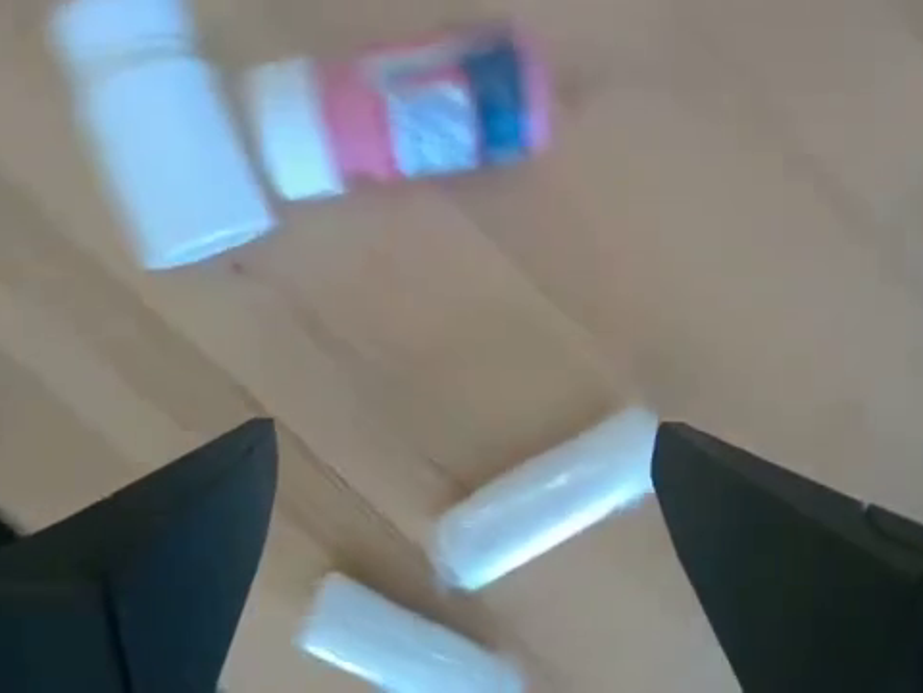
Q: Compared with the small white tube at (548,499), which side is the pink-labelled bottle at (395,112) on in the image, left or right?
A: left
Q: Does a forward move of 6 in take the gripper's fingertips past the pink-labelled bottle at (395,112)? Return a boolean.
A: true
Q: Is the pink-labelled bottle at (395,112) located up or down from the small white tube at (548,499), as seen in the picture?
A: up
